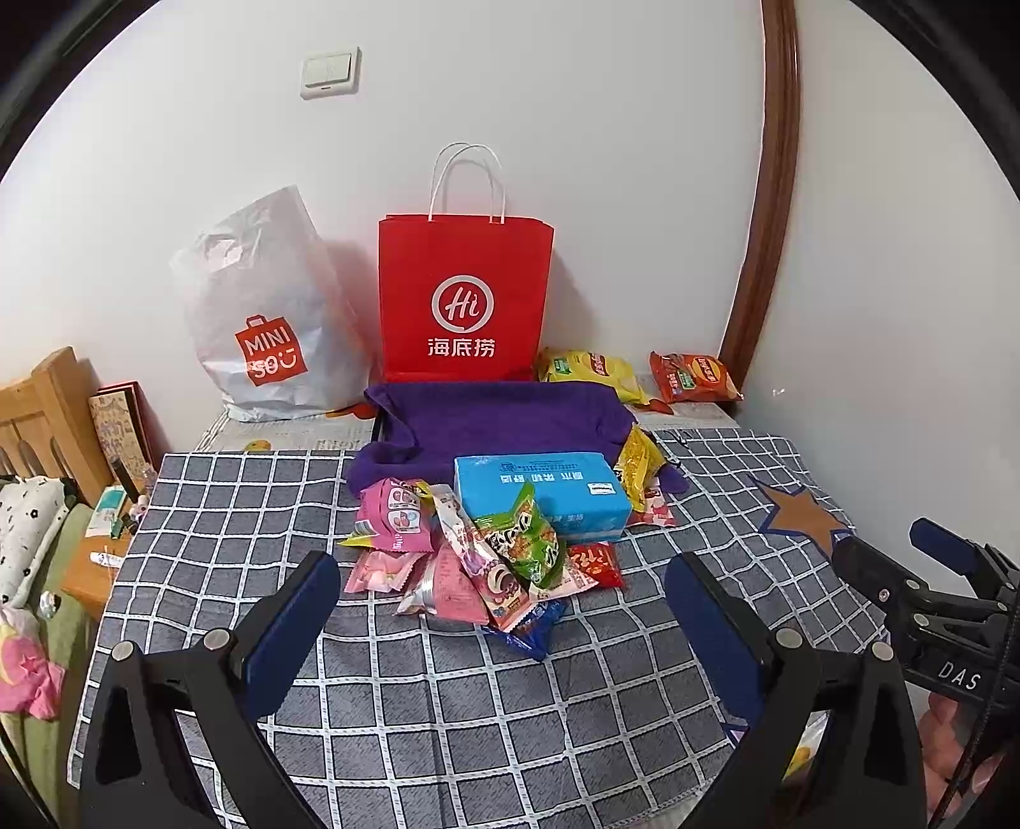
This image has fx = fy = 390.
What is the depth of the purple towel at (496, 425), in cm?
52.4
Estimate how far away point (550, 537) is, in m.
0.293
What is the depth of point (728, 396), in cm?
69.0
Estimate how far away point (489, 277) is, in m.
0.492
